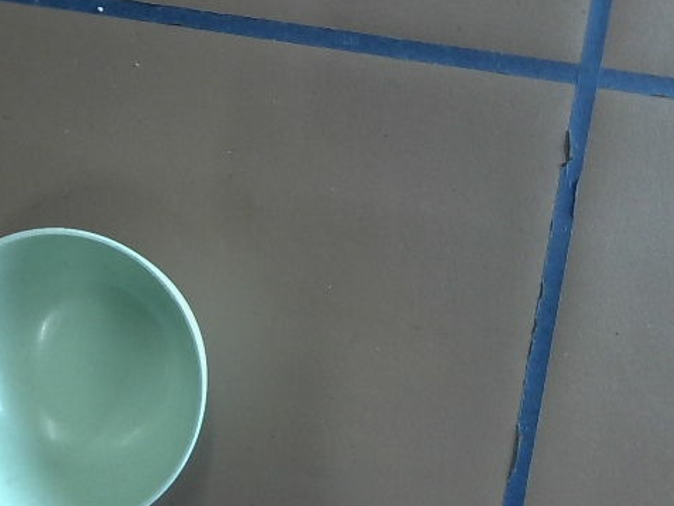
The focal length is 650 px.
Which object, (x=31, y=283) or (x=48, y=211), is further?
(x=48, y=211)

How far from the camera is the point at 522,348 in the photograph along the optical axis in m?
0.335

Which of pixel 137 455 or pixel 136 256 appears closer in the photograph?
pixel 136 256

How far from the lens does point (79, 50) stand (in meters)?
0.335

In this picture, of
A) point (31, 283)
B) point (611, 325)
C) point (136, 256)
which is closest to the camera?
point (136, 256)

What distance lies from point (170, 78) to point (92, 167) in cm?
6.2

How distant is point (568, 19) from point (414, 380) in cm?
19.7

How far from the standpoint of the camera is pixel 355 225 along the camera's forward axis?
33.5cm

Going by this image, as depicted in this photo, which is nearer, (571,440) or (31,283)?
(31,283)

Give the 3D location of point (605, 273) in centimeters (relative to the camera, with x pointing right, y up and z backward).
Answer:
(13.4, -1.0, -33.2)

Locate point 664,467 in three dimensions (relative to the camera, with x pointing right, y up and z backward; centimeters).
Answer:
(16.4, -10.7, -33.5)

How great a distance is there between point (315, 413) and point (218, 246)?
100mm

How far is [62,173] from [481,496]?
27.4 centimetres

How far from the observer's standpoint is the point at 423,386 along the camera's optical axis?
33.7 cm

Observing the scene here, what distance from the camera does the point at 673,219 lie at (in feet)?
1.083

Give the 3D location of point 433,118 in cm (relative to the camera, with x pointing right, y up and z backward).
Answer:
(4.9, 6.8, -33.1)

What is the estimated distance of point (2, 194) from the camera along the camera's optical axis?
34.0cm

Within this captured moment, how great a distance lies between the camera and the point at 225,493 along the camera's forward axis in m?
0.343

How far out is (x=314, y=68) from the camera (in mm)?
332

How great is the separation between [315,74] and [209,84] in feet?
0.181

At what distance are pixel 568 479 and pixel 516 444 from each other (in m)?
0.031

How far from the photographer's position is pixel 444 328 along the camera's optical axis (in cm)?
33.5

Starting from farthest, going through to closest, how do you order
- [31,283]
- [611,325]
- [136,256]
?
[611,325]
[31,283]
[136,256]
